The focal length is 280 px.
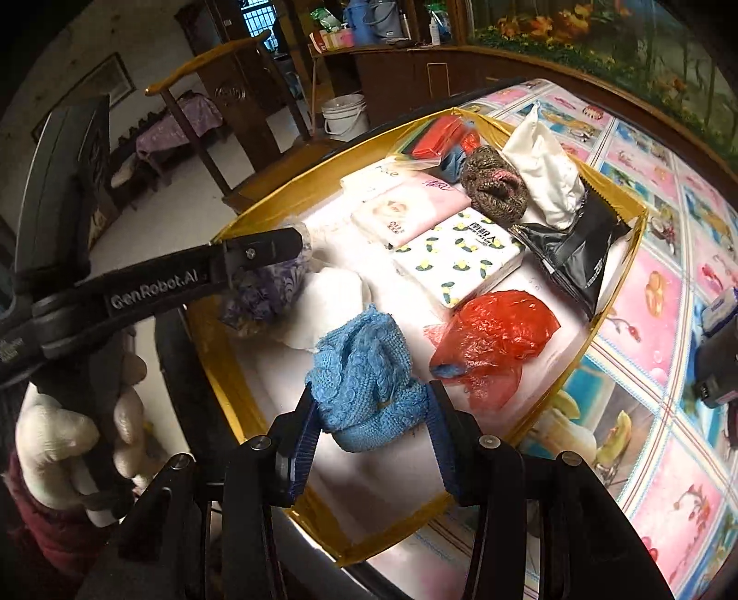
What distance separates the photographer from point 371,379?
0.362 ft

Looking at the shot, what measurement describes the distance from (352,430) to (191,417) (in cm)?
13.7

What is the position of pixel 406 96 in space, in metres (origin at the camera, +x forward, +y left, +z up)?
(1.117, -0.163, 1.112)

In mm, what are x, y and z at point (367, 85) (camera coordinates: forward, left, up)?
(1131, 36, 1214)

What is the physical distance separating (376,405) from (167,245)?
2.158m

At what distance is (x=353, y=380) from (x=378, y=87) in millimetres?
1576

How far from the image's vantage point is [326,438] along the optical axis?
0.157 meters

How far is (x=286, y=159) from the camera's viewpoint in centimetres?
86.9

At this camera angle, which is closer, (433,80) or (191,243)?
(433,80)

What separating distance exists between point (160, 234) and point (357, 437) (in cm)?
240.0

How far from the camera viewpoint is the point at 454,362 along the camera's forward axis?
0.472 feet

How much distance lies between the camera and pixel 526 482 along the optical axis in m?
0.059

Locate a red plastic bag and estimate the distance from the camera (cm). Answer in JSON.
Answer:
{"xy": [494, 342], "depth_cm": 14.0}

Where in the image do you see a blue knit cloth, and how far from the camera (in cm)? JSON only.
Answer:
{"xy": [365, 369], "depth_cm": 11.2}

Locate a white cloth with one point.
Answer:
(544, 173)

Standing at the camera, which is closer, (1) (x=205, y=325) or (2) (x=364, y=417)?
(2) (x=364, y=417)

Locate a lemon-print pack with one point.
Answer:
[459, 256]

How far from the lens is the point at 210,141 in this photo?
2.436m

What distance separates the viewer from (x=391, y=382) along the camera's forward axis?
114 mm

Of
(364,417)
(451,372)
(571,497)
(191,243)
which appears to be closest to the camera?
(571,497)

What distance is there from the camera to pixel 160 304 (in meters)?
0.105
